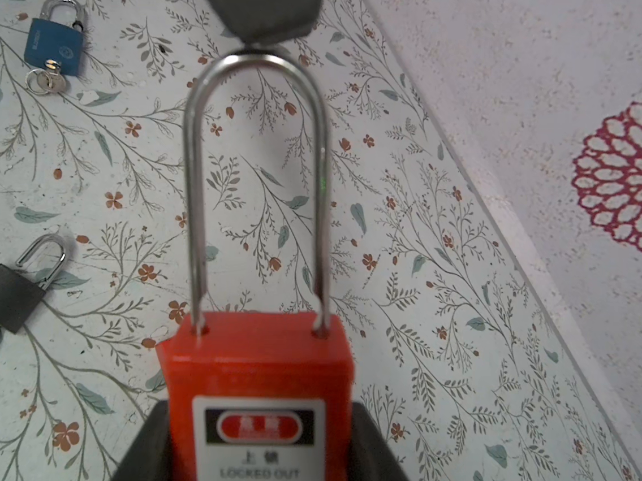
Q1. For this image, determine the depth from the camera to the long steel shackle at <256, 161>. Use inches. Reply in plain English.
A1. The distance between the lens and the long steel shackle at <256, 161> is 14.0 in.

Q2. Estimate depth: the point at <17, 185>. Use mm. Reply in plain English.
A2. The range from the camera to the point at <17, 185> is 230 mm.

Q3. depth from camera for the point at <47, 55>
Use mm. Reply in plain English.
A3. The range from the camera to the point at <47, 55> is 250 mm.

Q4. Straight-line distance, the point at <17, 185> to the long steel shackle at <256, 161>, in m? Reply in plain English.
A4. Measured point to point, the point at <17, 185> and the long steel shackle at <256, 161> are 0.195 m apart.

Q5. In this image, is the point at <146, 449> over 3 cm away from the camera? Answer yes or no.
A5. Yes.

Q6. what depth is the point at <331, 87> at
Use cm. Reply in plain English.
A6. The distance between the lens and the point at <331, 87> is 44.9 cm.

